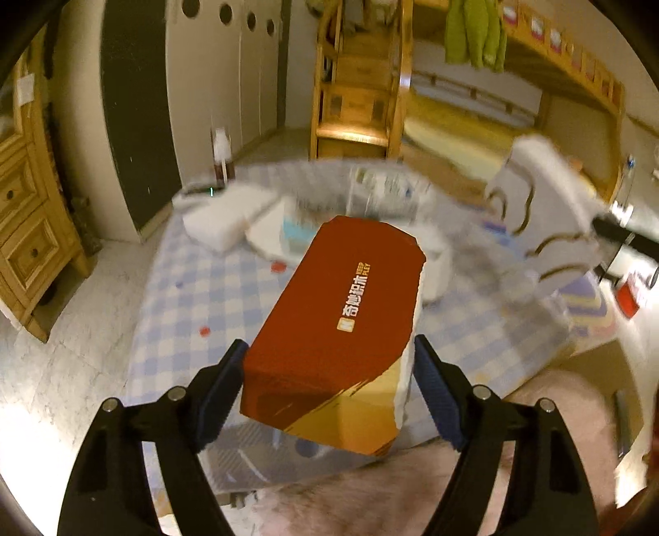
Prompt: Depth to the flat red-and-gold cardboard box at column 342, row 313, please. Measure in centimetres.
Response: 12.5 cm

Prompt: Next, the distance between the flat red-and-gold cardboard box at column 342, row 313 and the blue checked tablecloth at column 185, row 313. Measure in centimetres.
Response: 14.5 cm

Prompt: Estimate the distance from the camera to the blue checked tablecloth at column 185, row 313. Measure in centimetres.
Response: 19.1 cm

Prompt: Compute the depth of point column 347, row 96 in camera coordinates. Measure in centimetres.
Response: 131.9 cm

Prompt: Report the point-to-point distance between point column 449, row 349 and point column 349, row 393. Measure in centimetres.
Response: 12.5 cm

